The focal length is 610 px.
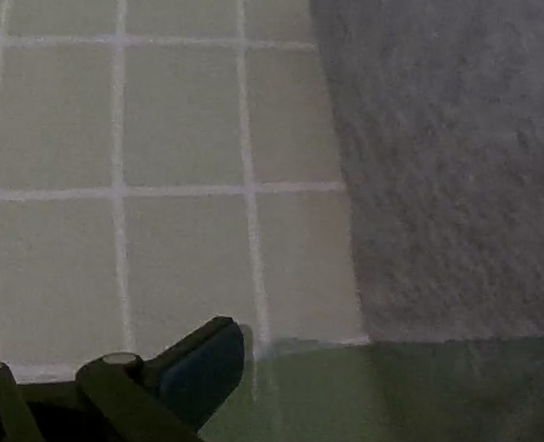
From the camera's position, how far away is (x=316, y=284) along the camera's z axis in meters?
0.163

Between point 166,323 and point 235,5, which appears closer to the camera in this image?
point 166,323

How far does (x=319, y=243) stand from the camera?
0.540 ft

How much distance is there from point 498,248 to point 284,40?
8.9cm

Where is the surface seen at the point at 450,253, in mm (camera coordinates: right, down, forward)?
(51, 10, 173)

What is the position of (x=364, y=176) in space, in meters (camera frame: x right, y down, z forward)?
(0.027, -0.013, 0.174)

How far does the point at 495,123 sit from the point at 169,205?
101 mm

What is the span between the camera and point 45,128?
152 millimetres

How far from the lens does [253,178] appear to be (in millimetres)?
163

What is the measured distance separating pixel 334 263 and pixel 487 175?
55 mm

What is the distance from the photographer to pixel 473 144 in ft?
0.579

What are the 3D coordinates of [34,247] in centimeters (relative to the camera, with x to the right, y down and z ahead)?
(-6.0, 0.7, 14.5)

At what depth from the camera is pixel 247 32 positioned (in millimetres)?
173

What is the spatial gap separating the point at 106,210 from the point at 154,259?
0.056 feet

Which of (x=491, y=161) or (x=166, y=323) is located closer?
(x=166, y=323)

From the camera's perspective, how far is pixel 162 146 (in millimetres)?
159

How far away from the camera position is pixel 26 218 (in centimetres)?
14.6

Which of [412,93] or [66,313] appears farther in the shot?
[412,93]

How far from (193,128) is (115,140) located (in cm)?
2.1

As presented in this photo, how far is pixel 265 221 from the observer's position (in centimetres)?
16.2
